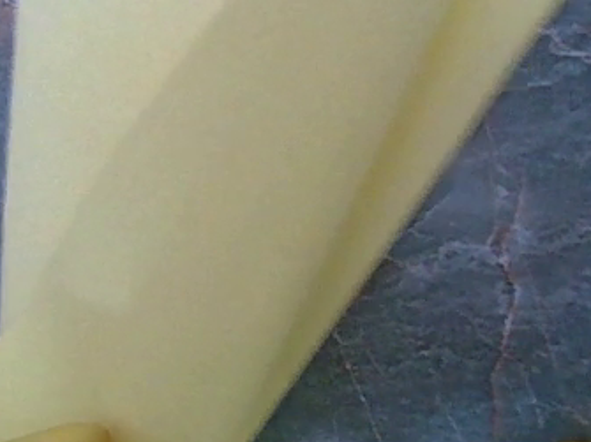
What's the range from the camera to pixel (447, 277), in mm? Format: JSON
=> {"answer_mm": 90}
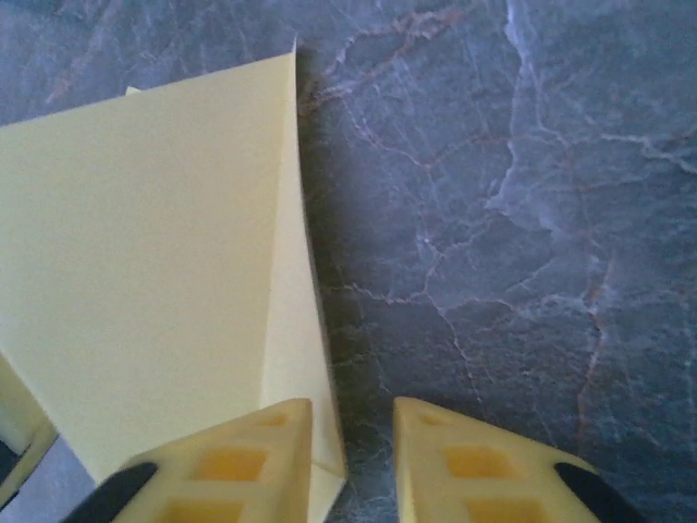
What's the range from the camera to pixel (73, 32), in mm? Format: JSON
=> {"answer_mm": 193}
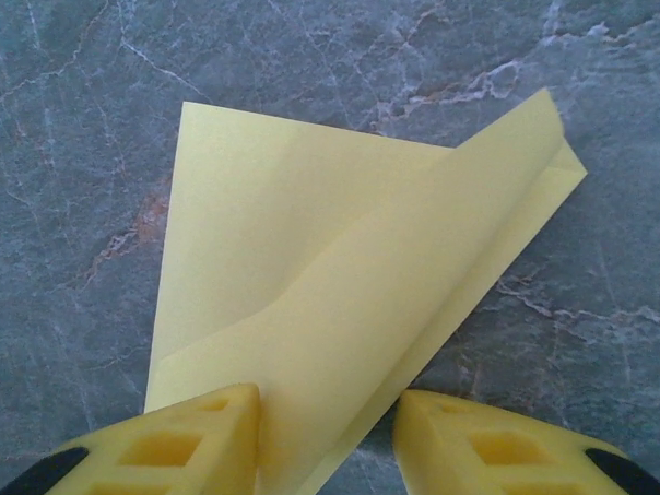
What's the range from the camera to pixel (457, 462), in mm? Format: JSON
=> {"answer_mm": 62}
